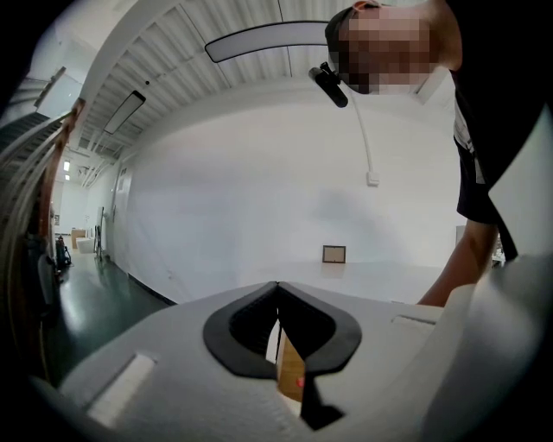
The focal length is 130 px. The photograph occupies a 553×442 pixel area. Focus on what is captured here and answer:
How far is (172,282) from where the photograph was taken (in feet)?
3.763

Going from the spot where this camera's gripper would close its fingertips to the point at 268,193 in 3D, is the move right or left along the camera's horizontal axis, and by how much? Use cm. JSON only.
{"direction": "left", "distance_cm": 7.5}

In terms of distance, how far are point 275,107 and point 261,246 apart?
4.413 ft

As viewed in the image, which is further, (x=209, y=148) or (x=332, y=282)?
(x=209, y=148)

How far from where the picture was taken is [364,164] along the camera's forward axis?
87.7cm

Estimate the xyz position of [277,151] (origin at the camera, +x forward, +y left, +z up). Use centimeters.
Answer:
(102.1, -0.7, 56.4)

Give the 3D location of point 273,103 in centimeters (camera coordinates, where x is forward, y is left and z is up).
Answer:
(108.9, 3.6, 120.2)

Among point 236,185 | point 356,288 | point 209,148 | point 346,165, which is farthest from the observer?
point 209,148

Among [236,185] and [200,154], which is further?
[200,154]

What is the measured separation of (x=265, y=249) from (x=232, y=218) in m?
0.374

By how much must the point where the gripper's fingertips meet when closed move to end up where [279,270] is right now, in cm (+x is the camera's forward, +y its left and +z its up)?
(82.0, -1.1, -33.6)

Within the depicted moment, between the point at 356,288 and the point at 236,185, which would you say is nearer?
the point at 356,288

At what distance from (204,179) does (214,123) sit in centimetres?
71.1

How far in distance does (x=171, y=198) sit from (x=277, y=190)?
48.25 inches

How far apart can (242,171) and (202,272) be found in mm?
994

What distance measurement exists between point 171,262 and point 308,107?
2139mm

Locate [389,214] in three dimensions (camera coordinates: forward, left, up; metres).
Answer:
(0.809, -0.853, 0.030)

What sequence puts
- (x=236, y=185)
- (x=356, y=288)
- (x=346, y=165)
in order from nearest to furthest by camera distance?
(x=356, y=288), (x=346, y=165), (x=236, y=185)

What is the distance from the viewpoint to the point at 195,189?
3.806 ft

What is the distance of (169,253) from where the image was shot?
1.178m

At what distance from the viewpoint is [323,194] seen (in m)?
0.920

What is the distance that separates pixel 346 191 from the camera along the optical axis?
2.913 feet

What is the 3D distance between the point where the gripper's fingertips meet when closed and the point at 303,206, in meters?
0.862

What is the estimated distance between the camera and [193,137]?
1257 millimetres

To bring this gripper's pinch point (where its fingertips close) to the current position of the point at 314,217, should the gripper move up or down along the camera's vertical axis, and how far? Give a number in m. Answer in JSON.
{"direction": "up", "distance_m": 0.064}

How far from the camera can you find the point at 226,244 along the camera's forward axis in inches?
40.77

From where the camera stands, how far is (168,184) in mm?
1268
